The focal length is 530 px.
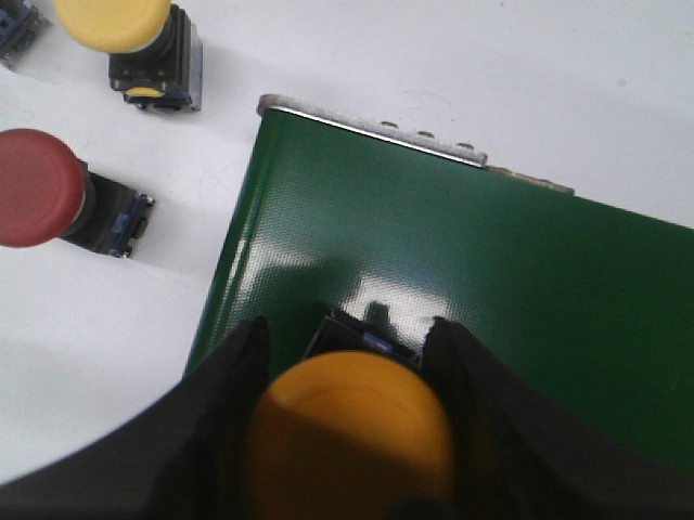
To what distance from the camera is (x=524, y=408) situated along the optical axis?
3.44 inches

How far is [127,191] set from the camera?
8.37 inches

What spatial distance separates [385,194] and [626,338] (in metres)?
0.095

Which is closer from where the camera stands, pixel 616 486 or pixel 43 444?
pixel 616 486

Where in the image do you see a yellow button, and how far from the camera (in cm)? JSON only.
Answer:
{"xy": [352, 434], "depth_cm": 9.5}

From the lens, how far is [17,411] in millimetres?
232

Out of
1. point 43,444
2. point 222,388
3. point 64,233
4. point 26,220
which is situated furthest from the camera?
point 43,444

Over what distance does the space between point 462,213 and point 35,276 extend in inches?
7.42

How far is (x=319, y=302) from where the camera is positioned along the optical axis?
0.176 metres

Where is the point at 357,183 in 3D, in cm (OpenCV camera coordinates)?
(0.3, -1.8, 18.0)

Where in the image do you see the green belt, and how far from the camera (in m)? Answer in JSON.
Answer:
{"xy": [488, 282], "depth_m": 0.180}

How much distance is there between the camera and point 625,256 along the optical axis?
0.601 feet

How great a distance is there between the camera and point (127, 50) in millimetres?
182

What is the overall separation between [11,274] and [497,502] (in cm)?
23.2

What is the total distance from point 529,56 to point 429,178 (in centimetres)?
12.3

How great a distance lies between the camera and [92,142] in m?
0.246

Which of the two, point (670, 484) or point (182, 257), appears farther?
point (182, 257)

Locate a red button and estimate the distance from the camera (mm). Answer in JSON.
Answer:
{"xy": [38, 199], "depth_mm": 169}

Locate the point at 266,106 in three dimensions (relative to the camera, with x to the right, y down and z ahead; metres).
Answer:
(-0.028, -0.045, 0.184)

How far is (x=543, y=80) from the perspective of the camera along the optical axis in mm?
263
